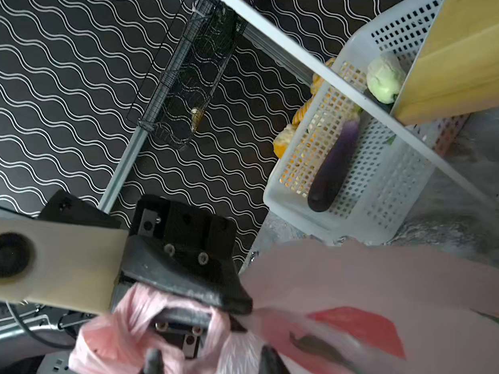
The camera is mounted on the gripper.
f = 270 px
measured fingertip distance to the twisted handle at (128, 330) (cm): 4.6
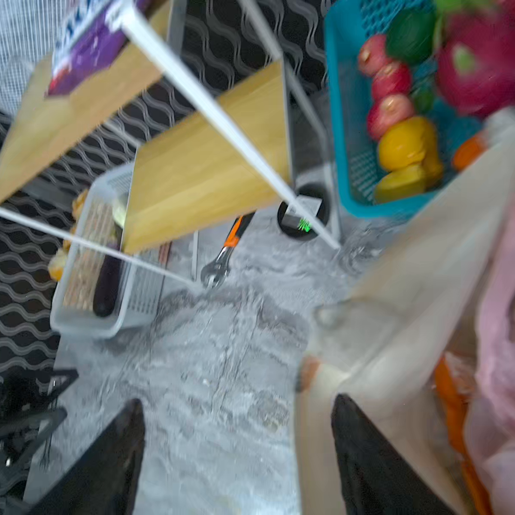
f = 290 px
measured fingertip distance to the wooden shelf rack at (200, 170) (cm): 34.3
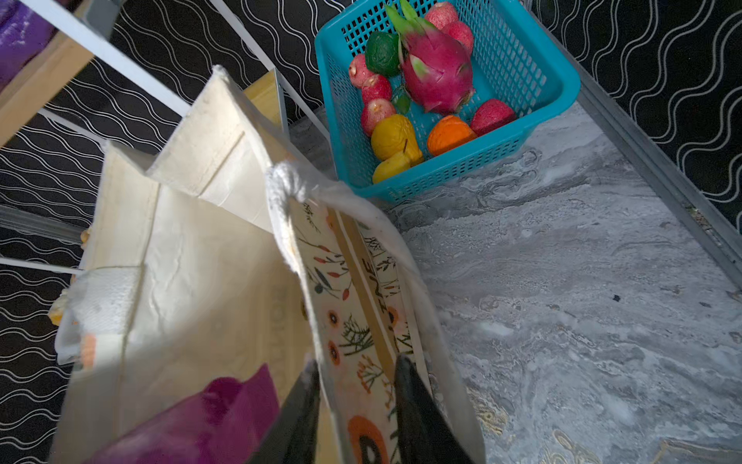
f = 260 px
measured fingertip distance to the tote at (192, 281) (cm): 16.4
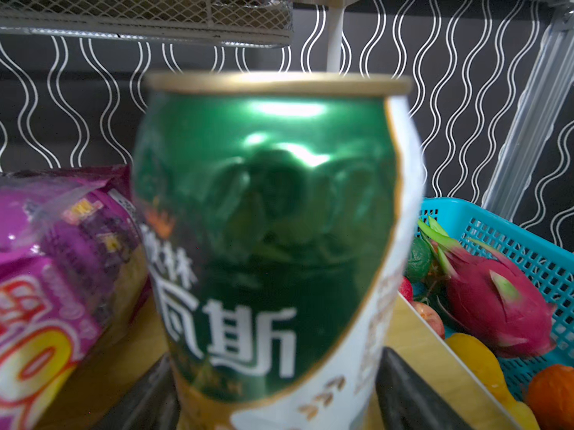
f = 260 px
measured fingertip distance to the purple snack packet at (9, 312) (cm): 7.6
